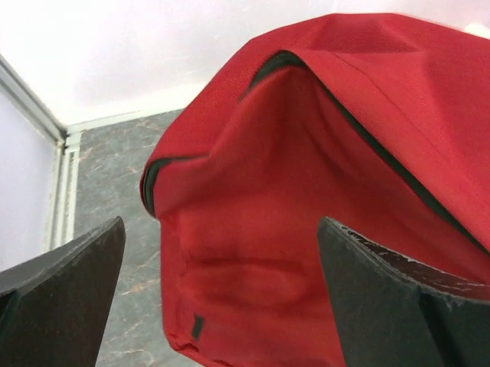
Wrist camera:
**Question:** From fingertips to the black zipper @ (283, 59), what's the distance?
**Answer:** 84 mm.

